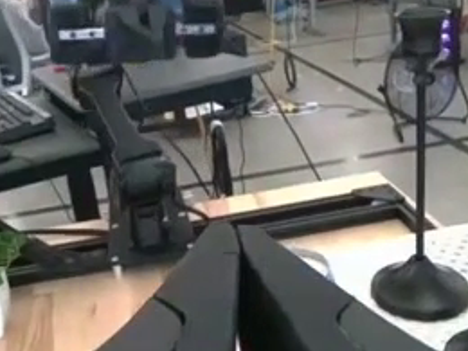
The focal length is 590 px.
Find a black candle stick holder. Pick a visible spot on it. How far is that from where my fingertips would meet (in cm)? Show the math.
Where the fingertips would meet: at (236, 249), depth ≈ 10.9 cm
Black candle stick holder: at (422, 290), depth ≈ 40.8 cm
Forward = object depth - fingertip depth = 40.8 - 10.9 = 29.9 cm
Right of the fingertips ≈ 15.8 cm
Down from the fingertips ≈ 8.0 cm
Total distance = √(forward² + right² + down²) = √(29.9² + 15.8² + 8.0²) = 34.8 cm
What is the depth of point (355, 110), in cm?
386.9
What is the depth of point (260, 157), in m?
3.342
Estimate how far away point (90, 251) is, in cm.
86.4
